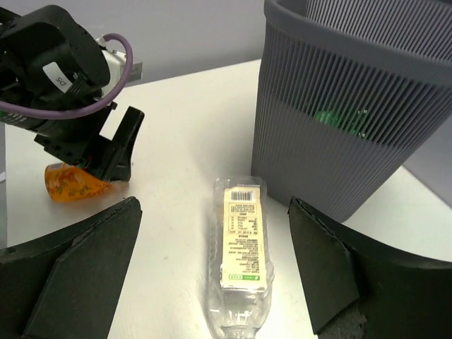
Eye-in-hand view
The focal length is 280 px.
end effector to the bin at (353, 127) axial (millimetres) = 150
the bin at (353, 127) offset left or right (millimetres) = right by 145
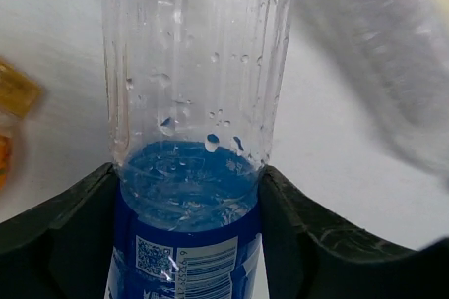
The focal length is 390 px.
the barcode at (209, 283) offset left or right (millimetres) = right by 8
